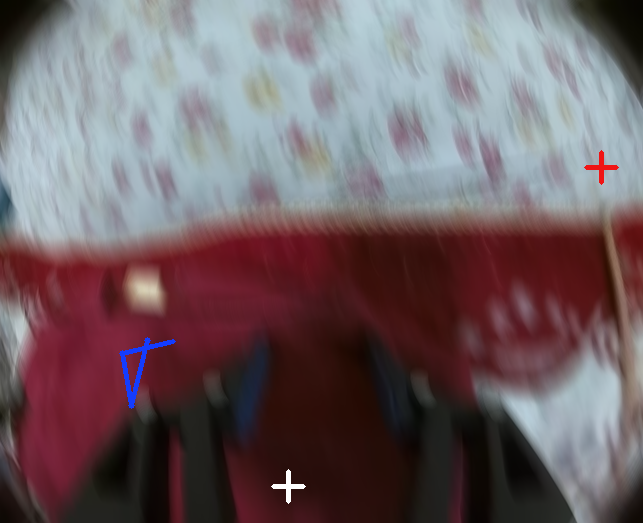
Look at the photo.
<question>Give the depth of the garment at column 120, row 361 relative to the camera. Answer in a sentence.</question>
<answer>The distance between the lens and the garment at column 120, row 361 is 11.9 centimeters.</answer>
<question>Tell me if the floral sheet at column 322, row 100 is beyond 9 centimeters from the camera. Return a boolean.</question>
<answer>True</answer>
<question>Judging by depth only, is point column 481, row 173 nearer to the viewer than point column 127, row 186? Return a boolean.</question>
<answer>True</answer>
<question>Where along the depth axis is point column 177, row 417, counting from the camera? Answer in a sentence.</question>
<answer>From the lens, point column 177, row 417 is about 6.3 centimeters away.</answer>
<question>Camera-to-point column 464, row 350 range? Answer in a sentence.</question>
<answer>Looking through the camera, point column 464, row 350 is about 11.3 centimeters away.</answer>
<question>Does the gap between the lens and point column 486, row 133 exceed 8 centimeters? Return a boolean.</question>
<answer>True</answer>
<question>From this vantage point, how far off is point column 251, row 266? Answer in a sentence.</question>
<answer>Along the camera's viewing axis, point column 251, row 266 is 18.0 centimeters out.</answer>
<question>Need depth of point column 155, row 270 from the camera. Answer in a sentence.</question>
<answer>In this image, the depth of point column 155, row 270 is roughly 19.7 centimeters.</answer>
